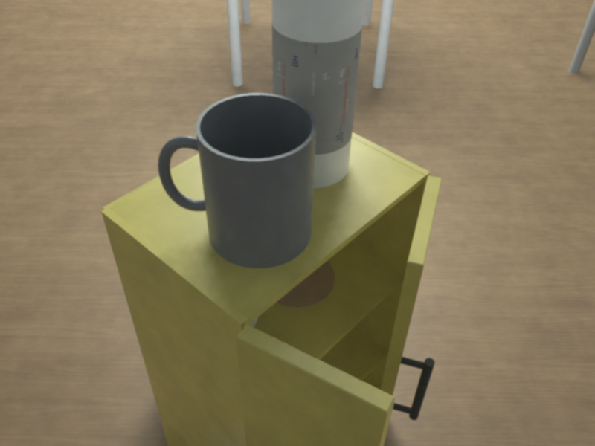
how far the mug at (252, 190) from the spot at (368, 377)
A: 0.518 m
B: 0.271 m
Answer:
A
how far the spot at (326, 358) from the spot at (190, 189)
A: 0.178 m
B: 0.336 m
C: 0.094 m
Answer:
B
how far the spot at (449, 125) from the spot at (171, 444)
A: 1.507 m
B: 0.676 m
C: 1.009 m
D: 2.251 m
Answer:
C
how far the spot at (160, 438) from the spot at (511, 159)
A: 0.978 m
B: 4.351 m
C: 2.062 m
D: 0.463 m
Answer:
A
i need the depth for the mug at (252, 190)
A: 0.437 m
B: 0.243 m
C: 0.136 m
Answer:
A
What distance is the spot at (326, 358) from the camera at?
A: 0.786 m
B: 1.893 m
C: 2.937 m
D: 1.220 m
Answer:
A
